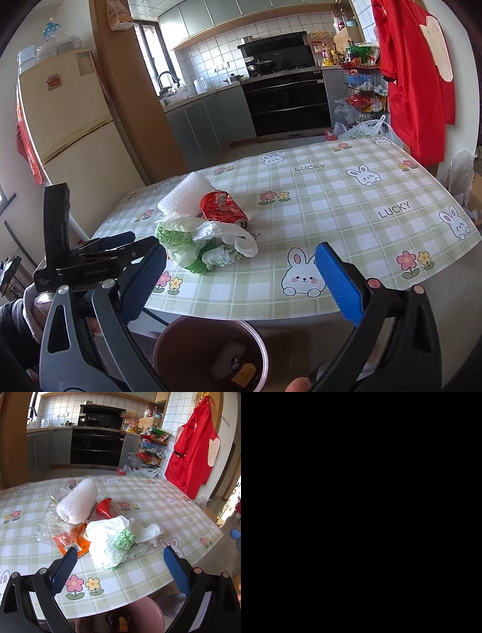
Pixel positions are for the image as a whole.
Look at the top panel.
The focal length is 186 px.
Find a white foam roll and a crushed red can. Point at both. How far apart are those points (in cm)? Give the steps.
White foam roll: at (187, 196), depth ≈ 39.4 cm
Crushed red can: at (223, 208), depth ≈ 40.1 cm
Difference in the image plane ≈ 8.3 cm
Depth difference = 40.1 - 39.4 = 0.7 cm
Total distance = sqrt(difference in the image plane^2 + depth difference^2) = sqrt(8.3^2 + 0.7^2) = 8.3 cm
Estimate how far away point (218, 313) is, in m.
0.249
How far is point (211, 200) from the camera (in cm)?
38.4
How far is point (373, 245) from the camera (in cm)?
25.7
